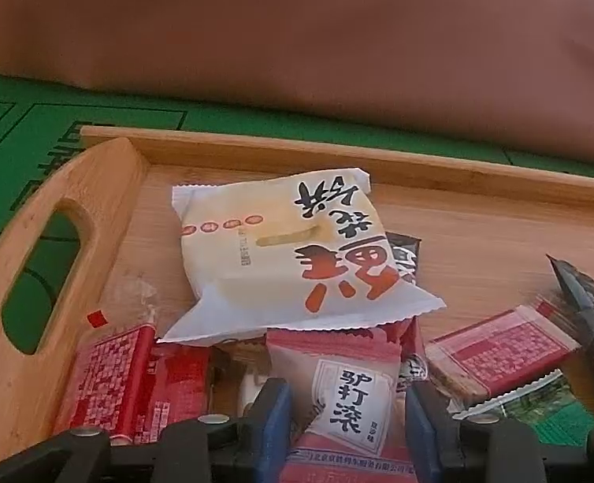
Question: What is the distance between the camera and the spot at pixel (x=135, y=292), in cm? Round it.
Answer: 23 cm

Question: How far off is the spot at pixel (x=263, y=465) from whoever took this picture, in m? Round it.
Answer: 0.10 m

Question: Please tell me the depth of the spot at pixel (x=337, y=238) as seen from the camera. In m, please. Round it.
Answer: 0.22 m

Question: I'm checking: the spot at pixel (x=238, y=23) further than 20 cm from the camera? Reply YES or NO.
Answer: YES

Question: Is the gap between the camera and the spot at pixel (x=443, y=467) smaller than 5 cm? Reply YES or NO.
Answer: NO

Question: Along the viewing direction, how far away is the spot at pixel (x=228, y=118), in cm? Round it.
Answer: 40 cm

